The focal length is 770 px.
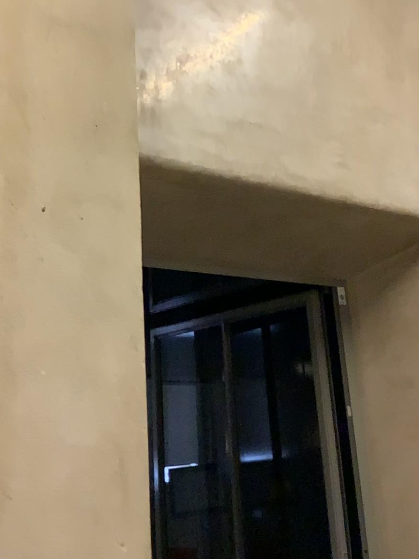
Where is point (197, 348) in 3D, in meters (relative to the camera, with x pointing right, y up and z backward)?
(-0.08, -0.41, -4.73)

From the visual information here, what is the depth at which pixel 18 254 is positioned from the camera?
2098mm

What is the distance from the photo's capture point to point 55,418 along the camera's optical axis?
6.77 ft

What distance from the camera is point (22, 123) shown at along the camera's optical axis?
2184 mm

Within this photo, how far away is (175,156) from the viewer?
109 inches

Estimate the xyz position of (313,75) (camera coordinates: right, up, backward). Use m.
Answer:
(0.46, 0.89, -3.33)

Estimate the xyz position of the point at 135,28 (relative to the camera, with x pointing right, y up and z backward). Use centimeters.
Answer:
(-27, 92, -275)

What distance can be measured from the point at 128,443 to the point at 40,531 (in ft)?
1.02

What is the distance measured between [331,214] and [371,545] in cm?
160

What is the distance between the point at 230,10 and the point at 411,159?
116cm

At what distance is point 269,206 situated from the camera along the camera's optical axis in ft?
10.3

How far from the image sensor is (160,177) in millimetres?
2765

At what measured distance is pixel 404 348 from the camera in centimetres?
382

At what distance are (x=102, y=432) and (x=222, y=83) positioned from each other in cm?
150

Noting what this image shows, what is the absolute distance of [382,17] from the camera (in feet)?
12.3

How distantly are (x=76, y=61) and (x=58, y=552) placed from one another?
1391mm

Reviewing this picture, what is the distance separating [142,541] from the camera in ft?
7.12
